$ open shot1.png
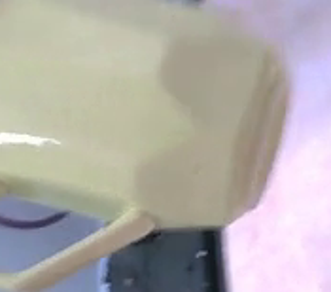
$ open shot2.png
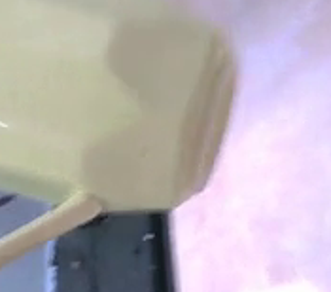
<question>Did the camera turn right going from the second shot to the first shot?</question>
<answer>No</answer>
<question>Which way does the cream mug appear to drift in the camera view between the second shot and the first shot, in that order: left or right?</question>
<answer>Right</answer>
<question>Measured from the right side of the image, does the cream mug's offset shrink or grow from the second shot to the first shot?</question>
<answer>Shrink</answer>
